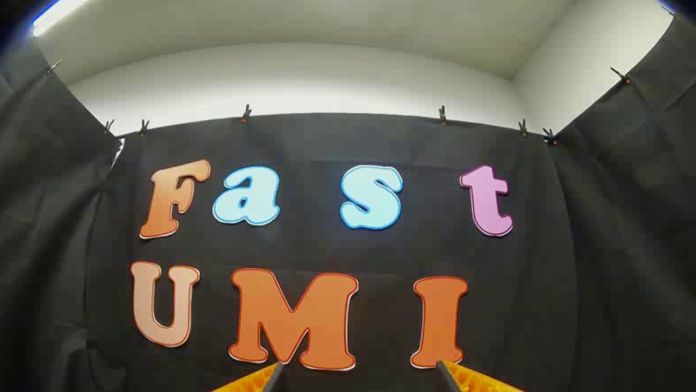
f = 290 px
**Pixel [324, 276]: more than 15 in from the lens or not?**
yes

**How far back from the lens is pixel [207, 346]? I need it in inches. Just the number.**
26.6

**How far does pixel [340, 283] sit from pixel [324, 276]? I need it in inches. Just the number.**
1.9

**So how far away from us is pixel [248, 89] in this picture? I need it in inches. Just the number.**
57.6

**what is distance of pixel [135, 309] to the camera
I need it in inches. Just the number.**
28.7

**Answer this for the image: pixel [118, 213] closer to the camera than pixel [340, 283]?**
no

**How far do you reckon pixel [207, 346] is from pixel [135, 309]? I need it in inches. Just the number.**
12.9

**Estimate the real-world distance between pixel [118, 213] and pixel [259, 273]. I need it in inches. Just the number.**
27.0

